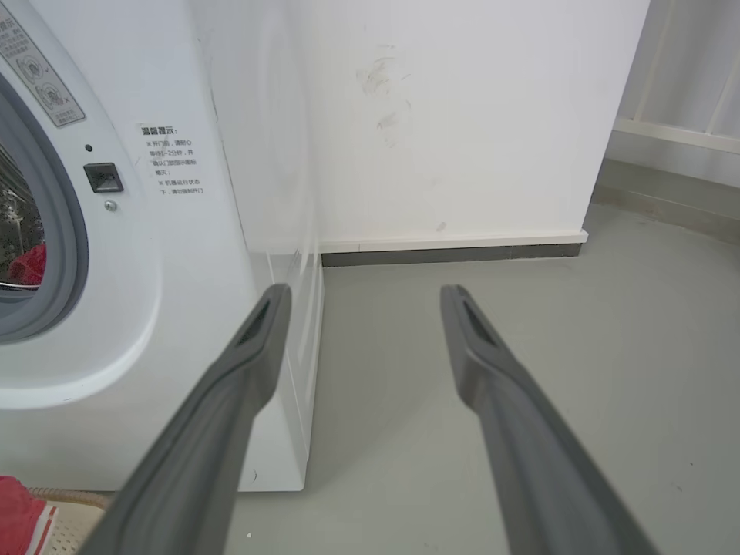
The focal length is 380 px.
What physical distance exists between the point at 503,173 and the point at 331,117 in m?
0.404

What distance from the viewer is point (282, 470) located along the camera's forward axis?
1.628 feet

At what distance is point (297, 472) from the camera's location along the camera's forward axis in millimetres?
502

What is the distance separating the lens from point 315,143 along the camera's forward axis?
0.835 metres

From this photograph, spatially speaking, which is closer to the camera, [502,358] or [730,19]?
[502,358]

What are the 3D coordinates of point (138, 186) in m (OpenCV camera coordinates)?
(-0.173, -0.068, 0.278)

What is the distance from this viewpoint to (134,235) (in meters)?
0.303

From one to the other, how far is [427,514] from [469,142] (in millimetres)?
704

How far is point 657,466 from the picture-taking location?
57.2 cm

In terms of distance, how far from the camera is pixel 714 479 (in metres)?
0.553

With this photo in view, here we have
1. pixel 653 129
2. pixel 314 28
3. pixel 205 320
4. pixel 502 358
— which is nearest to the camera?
pixel 502 358

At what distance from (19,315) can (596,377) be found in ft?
2.778

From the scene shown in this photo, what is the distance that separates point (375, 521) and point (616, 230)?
106.3 cm

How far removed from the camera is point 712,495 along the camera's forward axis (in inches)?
21.07

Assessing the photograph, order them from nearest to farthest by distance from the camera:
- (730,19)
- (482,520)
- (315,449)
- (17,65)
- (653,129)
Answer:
(17,65)
(482,520)
(315,449)
(730,19)
(653,129)

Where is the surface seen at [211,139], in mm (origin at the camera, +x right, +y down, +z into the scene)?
(-103, -90, 244)

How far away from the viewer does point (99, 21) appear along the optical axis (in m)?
0.203

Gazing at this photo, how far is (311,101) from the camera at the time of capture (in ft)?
2.567

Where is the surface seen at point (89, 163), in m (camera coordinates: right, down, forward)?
(-0.205, -0.083, 0.268)

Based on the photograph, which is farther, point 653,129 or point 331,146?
point 653,129

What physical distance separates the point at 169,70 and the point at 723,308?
113.5cm

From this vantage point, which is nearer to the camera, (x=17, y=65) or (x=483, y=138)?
(x=17, y=65)

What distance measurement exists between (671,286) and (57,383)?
1.200 metres
